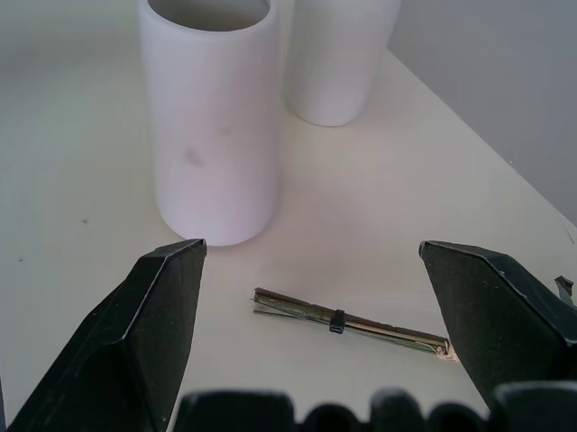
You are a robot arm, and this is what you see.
The estimated depth of the spot at pixel (468,339) from the camera is 8.0 cm.
Between the spot at pixel (131,281) and the spot at pixel (303,74), the one closer to the camera is the spot at pixel (131,281).
The photo places the spot at pixel (355,356) at a depth of 21.0 cm.
Subtracting the depth of the spot at pixel (482,277) from that of the spot at pixel (269,207) gives 15.9 cm.
The estimated distance from the spot at pixel (303,74) to the spot at pixel (269,207) is 12.5 cm.
Relative to the camera, the spot at pixel (457,265) sits at a depth of 8.4 cm.
